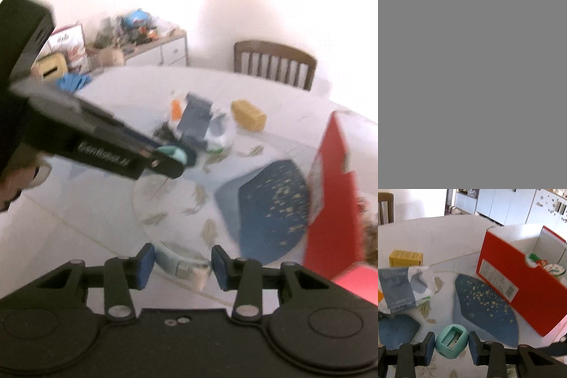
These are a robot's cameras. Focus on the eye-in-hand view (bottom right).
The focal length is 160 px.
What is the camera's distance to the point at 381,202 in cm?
84.5

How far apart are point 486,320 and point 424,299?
111 millimetres

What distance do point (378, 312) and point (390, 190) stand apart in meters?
1.102

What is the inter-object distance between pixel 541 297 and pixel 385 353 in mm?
238

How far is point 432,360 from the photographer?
19.5cm

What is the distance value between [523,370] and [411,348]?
0.231 feet

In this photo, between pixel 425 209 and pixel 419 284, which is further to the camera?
pixel 425 209

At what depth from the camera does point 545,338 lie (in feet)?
0.871

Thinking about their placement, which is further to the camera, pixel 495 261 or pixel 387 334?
pixel 495 261

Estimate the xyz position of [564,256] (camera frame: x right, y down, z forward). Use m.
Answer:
(0.290, -0.090, 0.427)

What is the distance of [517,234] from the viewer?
1.245ft

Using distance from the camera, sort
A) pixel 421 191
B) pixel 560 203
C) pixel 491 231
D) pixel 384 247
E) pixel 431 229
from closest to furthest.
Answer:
pixel 491 231
pixel 384 247
pixel 431 229
pixel 421 191
pixel 560 203

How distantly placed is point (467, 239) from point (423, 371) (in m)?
0.394

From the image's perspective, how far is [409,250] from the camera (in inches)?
14.83

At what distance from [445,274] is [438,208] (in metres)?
1.198

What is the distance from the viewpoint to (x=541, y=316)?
0.844ft

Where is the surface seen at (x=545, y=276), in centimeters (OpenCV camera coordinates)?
(11.5, -1.4, 22.9)

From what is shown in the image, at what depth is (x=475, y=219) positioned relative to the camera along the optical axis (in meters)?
0.631

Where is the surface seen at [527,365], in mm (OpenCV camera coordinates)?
(30, 42, 71)

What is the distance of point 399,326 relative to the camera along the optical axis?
0.220 m

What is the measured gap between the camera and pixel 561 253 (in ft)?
1.423

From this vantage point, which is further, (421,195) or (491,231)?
(421,195)

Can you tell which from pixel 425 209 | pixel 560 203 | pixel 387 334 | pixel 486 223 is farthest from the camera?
pixel 560 203
